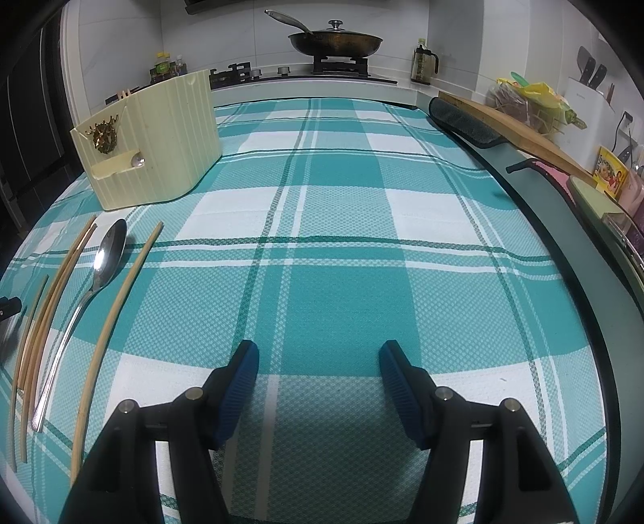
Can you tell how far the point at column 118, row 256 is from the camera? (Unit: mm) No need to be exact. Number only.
152
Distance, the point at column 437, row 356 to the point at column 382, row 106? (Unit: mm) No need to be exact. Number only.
570
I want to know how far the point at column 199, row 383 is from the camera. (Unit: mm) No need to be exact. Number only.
108
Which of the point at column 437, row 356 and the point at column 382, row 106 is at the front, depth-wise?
point at column 437, row 356
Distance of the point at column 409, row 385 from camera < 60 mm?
no
